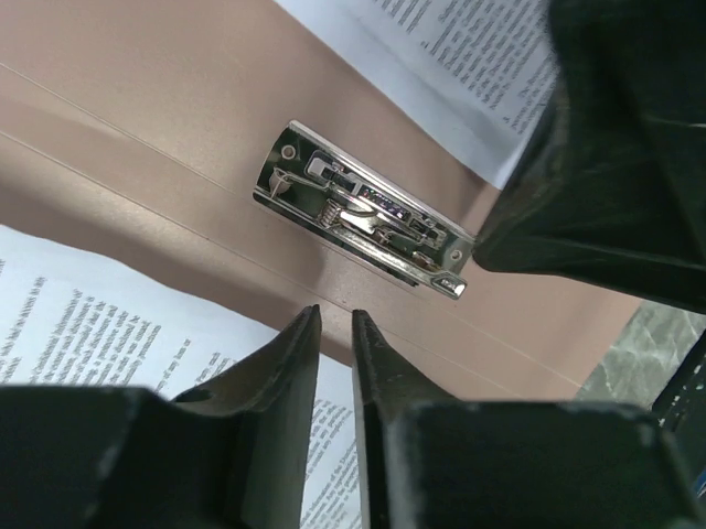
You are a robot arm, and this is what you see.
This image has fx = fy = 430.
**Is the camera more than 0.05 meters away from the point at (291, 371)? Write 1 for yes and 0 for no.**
1

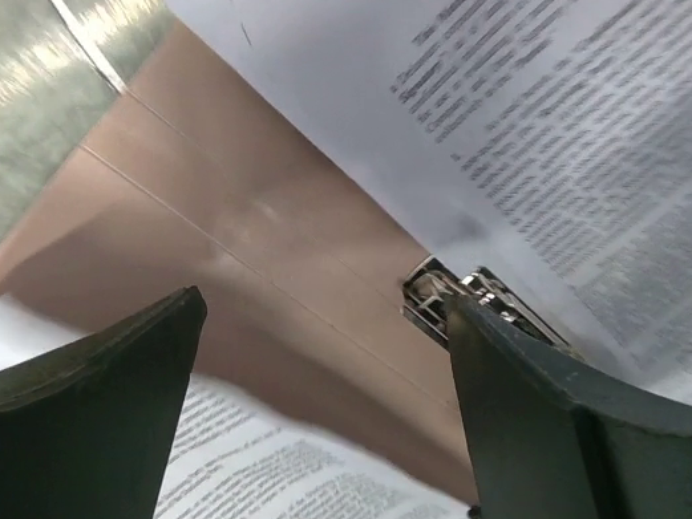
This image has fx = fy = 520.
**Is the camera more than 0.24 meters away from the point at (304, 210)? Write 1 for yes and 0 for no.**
0

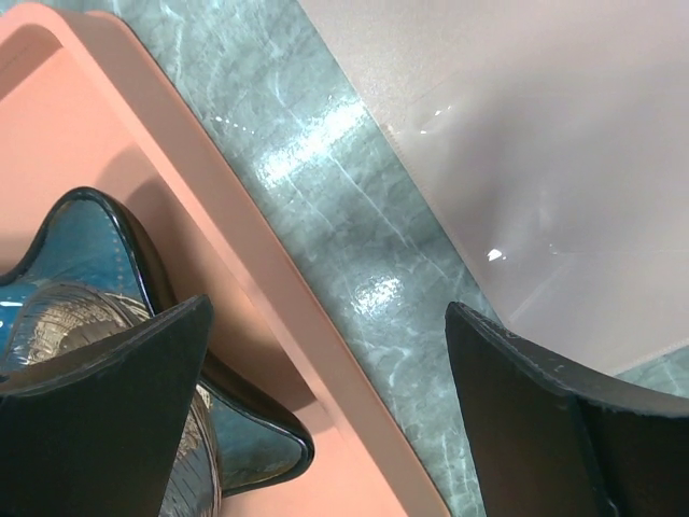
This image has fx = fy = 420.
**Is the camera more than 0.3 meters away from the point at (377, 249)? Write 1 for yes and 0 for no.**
0

